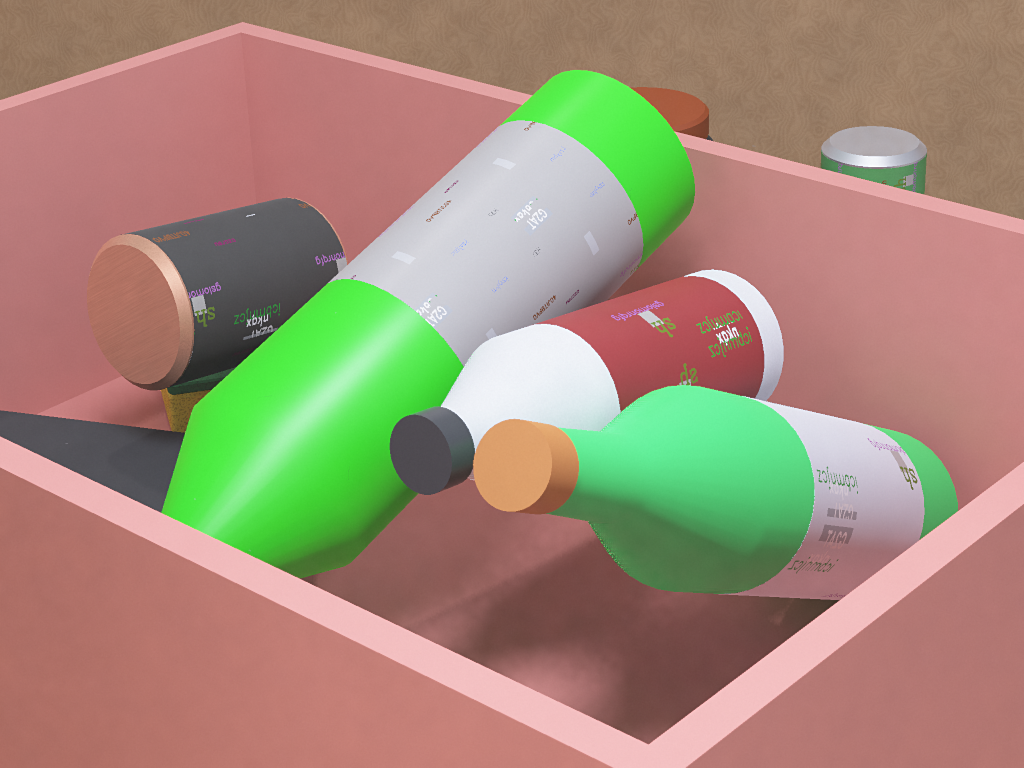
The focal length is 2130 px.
Could you estimate how far the bottle seen at (422, 319) is from the camera? Round it.
roughly 84 cm
Could you estimate how far the can seen at (207, 288) is from the camera? Round it.
roughly 97 cm
Could you estimate how far point (550, 666) is from the camera? Round it.
roughly 90 cm
Could you estimate how far point (733, 85) is from the camera? Round it.
roughly 143 cm
